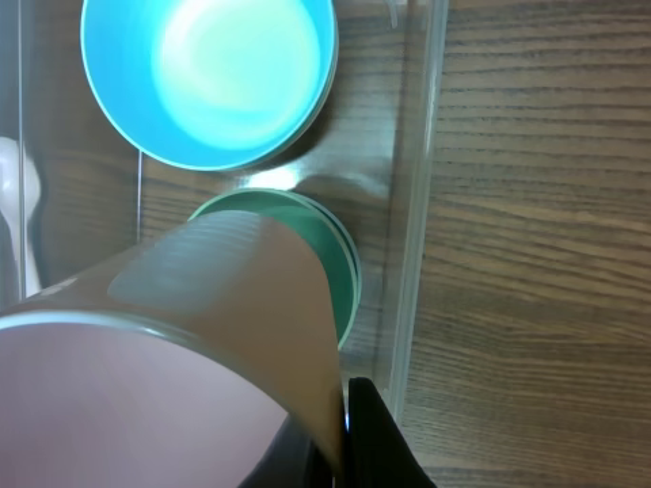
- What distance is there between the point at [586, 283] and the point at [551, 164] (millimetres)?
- 73 millimetres
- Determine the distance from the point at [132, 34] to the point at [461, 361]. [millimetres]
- 260 millimetres
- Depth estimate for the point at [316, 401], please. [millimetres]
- 77 millimetres
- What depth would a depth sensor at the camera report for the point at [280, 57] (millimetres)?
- 239 millimetres
